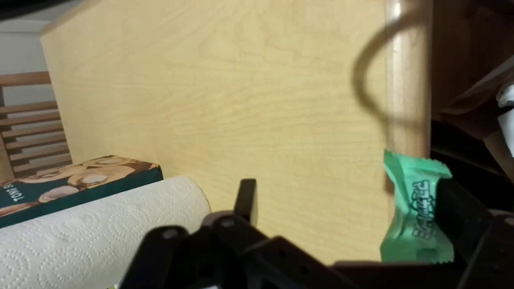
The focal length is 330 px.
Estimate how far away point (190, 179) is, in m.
0.49
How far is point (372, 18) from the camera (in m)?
0.25
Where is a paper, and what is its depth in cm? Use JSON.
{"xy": [68, 250], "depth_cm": 35.0}
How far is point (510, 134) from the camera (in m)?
0.49
